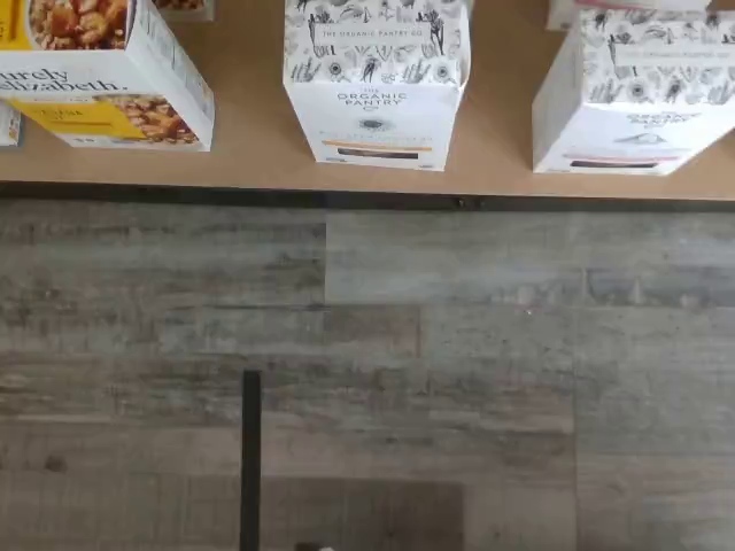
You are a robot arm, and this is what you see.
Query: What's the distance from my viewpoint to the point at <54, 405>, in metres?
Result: The camera is separated from the point at <54, 405> by 0.701 metres.
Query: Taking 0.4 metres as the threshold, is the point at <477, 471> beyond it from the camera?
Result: yes
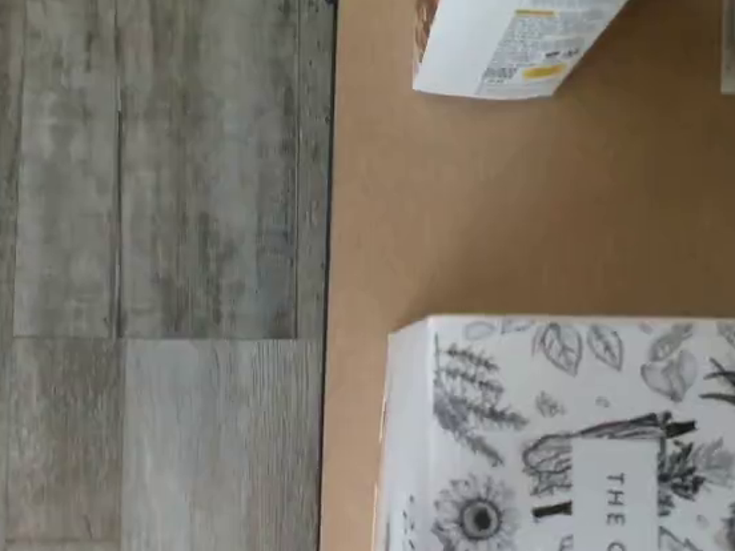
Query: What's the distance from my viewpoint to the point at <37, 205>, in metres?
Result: The camera is separated from the point at <37, 205> by 0.398 metres.
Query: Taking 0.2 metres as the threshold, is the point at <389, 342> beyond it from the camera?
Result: yes
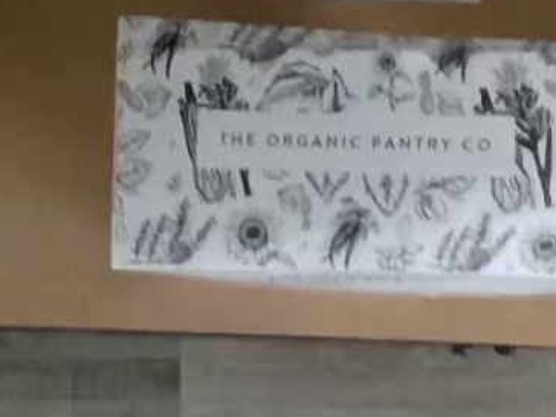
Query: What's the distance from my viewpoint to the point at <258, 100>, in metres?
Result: The camera is separated from the point at <258, 100> by 0.226 metres.
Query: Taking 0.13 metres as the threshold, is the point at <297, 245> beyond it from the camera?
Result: yes
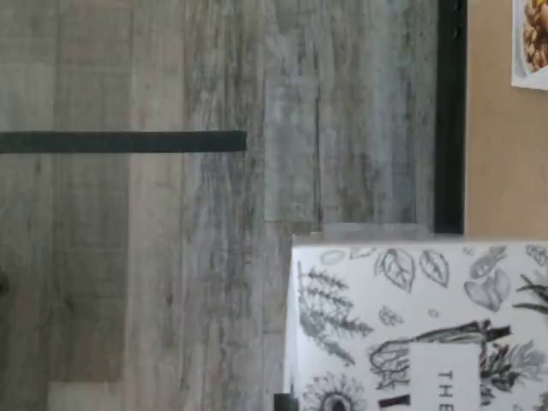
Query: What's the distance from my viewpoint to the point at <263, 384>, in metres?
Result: The camera is separated from the point at <263, 384> by 0.449 metres.
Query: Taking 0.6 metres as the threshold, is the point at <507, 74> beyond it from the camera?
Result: no
